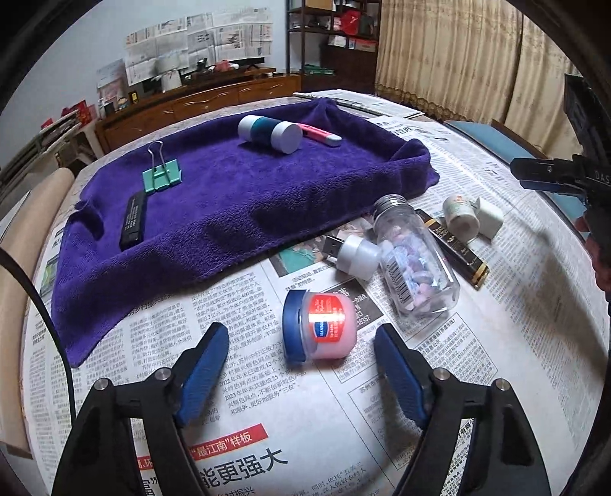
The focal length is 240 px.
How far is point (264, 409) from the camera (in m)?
0.10
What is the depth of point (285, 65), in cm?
178.3
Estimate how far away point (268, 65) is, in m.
1.64
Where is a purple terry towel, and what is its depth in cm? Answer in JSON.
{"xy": [253, 209], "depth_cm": 13.1}
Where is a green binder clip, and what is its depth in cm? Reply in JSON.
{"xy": [166, 174], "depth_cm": 20.0}
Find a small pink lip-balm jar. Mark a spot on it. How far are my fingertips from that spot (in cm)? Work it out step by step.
Where the fingertips would meet: at (301, 326), depth ≈ 13.1 cm
Small pink lip-balm jar: at (319, 322), depth ≈ 10.4 cm
Ahead = object depth - fingertip depth = 10.4 - 13.1 = -2.7 cm
Right of the fingertips ≈ 0.8 cm
Down from the fingertips ≈ -0.9 cm
Straight-line distance = sqrt(ahead^2 + right^2 + down^2) = sqrt((-2.7)^2 + 0.8^2 + (-0.9)^2) = 3.0 cm
